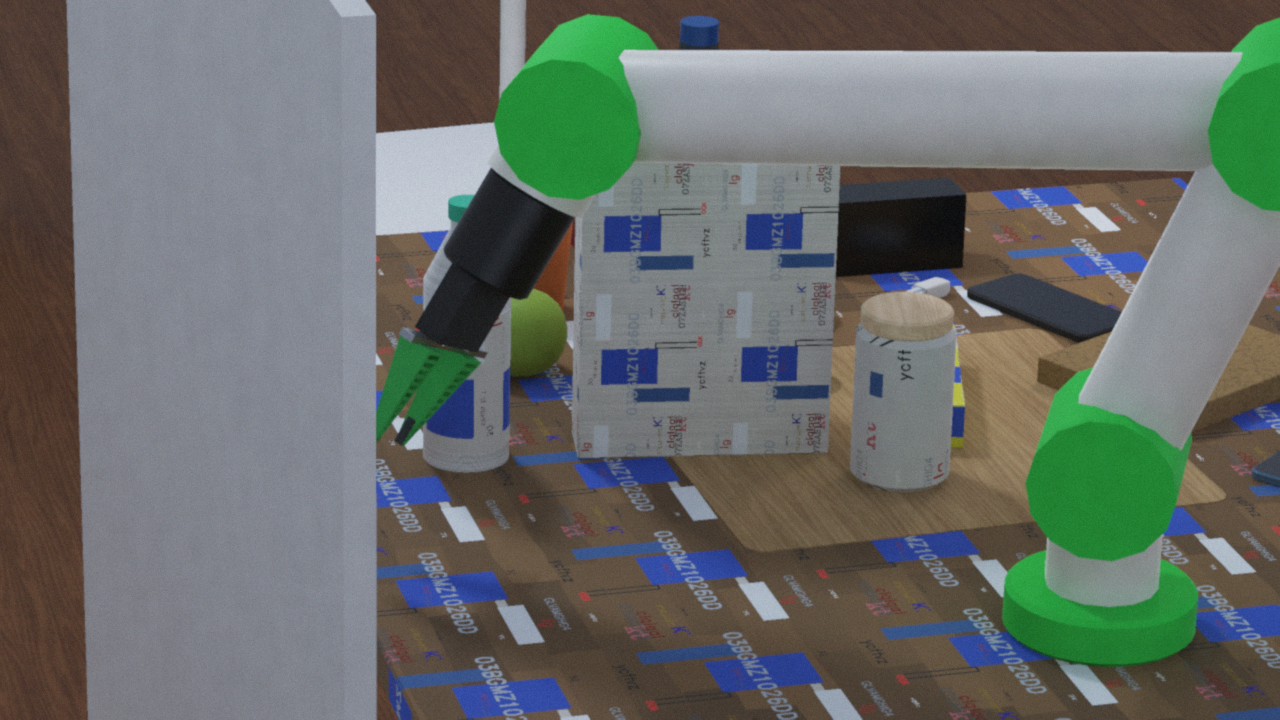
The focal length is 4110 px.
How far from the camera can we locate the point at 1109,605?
113.61 inches

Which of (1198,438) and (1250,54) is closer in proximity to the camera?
(1250,54)

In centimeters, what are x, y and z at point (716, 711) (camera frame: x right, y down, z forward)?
(5.2, 23.9, 279.8)

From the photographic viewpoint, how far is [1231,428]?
328.9 cm

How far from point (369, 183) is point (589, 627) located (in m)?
0.611

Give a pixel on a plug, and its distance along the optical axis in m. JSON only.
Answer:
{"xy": [932, 287], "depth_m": 3.536}

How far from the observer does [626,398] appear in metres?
3.185

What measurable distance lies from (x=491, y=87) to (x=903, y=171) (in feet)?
2.297

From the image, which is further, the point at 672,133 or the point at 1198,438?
the point at 1198,438

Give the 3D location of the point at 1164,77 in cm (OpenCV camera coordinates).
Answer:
(35.3, -19.0, 276.8)

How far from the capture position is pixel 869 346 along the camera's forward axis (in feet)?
10.220

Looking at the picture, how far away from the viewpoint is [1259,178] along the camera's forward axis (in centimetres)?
273.3

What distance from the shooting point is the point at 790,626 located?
2.926 meters

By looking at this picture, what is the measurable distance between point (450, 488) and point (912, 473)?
0.353 metres

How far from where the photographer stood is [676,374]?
318.2cm

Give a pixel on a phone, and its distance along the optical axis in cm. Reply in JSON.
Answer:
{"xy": [1046, 306], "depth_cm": 351.3}

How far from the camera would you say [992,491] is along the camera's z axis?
3.158m

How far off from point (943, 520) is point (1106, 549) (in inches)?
10.60

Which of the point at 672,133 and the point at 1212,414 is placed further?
the point at 1212,414
